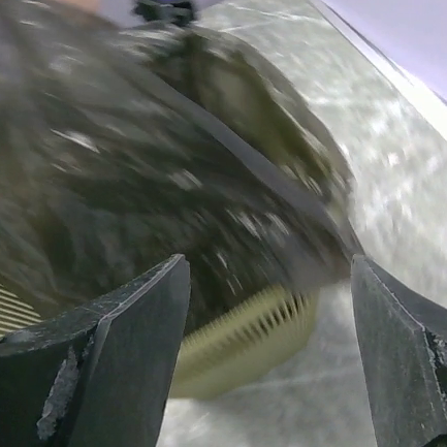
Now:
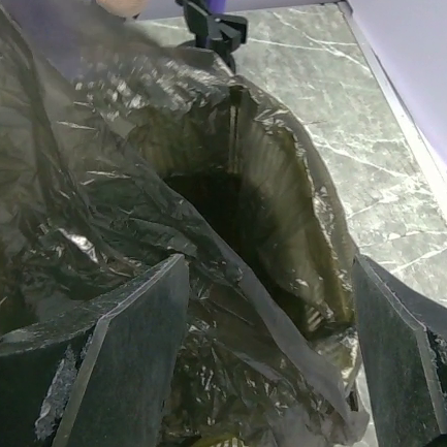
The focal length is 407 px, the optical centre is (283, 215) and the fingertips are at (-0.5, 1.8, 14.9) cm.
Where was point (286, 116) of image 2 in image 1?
[242, 46]
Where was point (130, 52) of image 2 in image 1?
[90, 29]
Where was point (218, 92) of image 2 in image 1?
[175, 42]
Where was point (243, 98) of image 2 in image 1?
[199, 43]
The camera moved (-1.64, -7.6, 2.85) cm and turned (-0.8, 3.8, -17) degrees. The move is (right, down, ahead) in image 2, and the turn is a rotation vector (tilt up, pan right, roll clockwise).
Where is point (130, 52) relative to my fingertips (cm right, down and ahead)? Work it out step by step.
Match in image 1: (90, 29)
Lens distortion: small
Corrected for the turn = (90, 29) rotated by (0.8, -3.8, 17) degrees = (122, -38)
Disparity in y = -38 − 52 = -90 px
Pixels from centre = -38 − 215 = -253 px
Depth = (focal length × move down − pixels from centre × move ahead) / disparity = (407 × (-7.6) − (-253) × 2.85) / (-90) = (-3093.2 − (-721.05)) / (-90) = -2372.15 / (-90) = 26.4 cm
Right of the camera ≈ -10.0 cm
Down from the camera ≈ -10.7 cm
From the fingertips = (right, down, depth) − fingertips = (-10.0, -10.7, 26.4) − (-0.5, 1.8, 14.9) = (-9.5, -12.5, 11.5) cm
If I closed now, would that point be between the fingertips? no
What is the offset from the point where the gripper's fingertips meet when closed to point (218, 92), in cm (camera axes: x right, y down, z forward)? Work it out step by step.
Match in image 1: (175, 42)
Lens distortion: small
Corrected for the turn = (175, 42) rotated by (0.8, -3.8, 17) degrees = (203, 4)
Disparity in y = 4 − 92 = -88 px
Pixels from centre = 4 − 215 = -211 px
Depth = (focal length × move down − pixels from centre × move ahead) / disparity = (407 × (-7.6) − (-211) × 2.85) / (-88) = (-3093.2 − (-601.35)) / (-88) = -2491.85 / (-88) = 28.3 cm
Right of the camera = (x − centre x) × depth / focal length = (218 − 283) × 28.3 / 407 = -4.5 cm
Down from the camera = (y − centre y) × depth / focal length = (92 − 215) × 28.3 / 407 = -8.6 cm
From the fingertips = (right, down, depth) − fingertips = (-4.5, -8.6, 28.3) − (-0.5, 1.8, 14.9) = (-4.0, -10.4, 13.4) cm
If I closed now, would that point be between the fingertips? no
